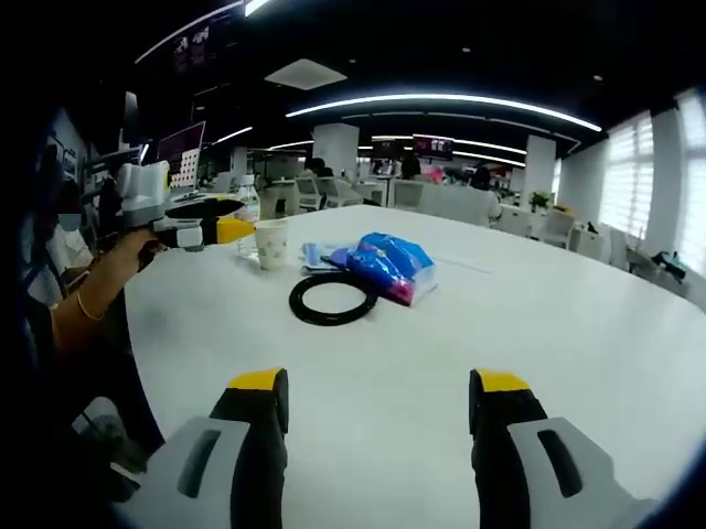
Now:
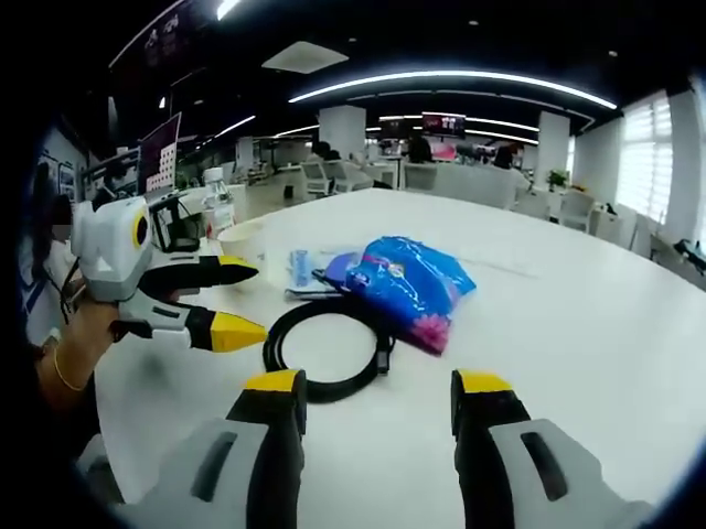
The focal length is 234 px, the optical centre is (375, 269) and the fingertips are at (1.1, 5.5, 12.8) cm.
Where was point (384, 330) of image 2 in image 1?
[370, 290]
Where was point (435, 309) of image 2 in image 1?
[405, 275]
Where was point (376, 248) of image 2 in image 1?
[368, 240]
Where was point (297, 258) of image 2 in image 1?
[309, 248]
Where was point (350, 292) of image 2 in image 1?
[347, 269]
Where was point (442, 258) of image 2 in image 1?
[413, 247]
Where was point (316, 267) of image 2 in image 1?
[323, 254]
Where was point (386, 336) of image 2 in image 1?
[372, 295]
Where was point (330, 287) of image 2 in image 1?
[333, 266]
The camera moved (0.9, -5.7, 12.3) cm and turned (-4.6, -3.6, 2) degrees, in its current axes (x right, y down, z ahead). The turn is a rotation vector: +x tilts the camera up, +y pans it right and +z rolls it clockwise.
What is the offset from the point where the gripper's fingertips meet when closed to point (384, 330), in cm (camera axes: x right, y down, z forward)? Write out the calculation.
Same point in image 1: (370, 290)
Lens distortion: small
Without the rotation = (370, 290) rotated by (4.6, 3.6, -2) degrees = (385, 271)
Shift in y = 271 − 330 = -59 px
Pixels from centre = 271 − 269 = 2 px
Depth = (focal length × move down − pixels from centre × move ahead) ÷ shift = (234 × (-5.7) − 2 × 12.3) ÷ (-59) = (-1333.8 − 24.6) ÷ (-59) = -1358.4 ÷ (-59) = 23.0 cm
Right of the camera = (x − centre x) × depth ÷ focal length = (384 − 375) × 23.0 ÷ 234 = 0.9 cm
Down from the camera = (y − centre y) × depth ÷ focal length = (330 − 269) × 23.0 ÷ 234 = 6.0 cm
From the fingertips = (right, down, depth) − fingertips = (0.9, 6.0, 23.0) − (1.1, 5.5, 12.8) = (-0.2, 0.5, 10.2) cm
If I closed now, would that point be between the fingertips? no
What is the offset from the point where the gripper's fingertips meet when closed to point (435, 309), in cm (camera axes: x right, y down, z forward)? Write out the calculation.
Same point in image 1: (405, 275)
Lens distortion: small
Without the rotation = (405, 275) rotated by (4.6, 3.6, -2) degrees = (420, 255)
Shift in y = 255 − 309 = -54 px
Pixels from centre = 255 − 269 = -14 px
Depth = (focal length × move down − pixels from centre × move ahead) ÷ shift = (234 × (-5.7) − (-14) × 12.3) ÷ (-54) = (-1333.8 − (-172.2)) ÷ (-54) = -1161.6 ÷ (-54) = 21.5 cm
Right of the camera ≈ 5.7 cm
Down from the camera ≈ 3.8 cm
From the fingertips = (right, down, depth) − fingertips = (5.7, 3.8, 21.5) − (1.1, 5.5, 12.8) = (4.6, -1.7, 8.7) cm
If I closed now, would that point be between the fingertips? no
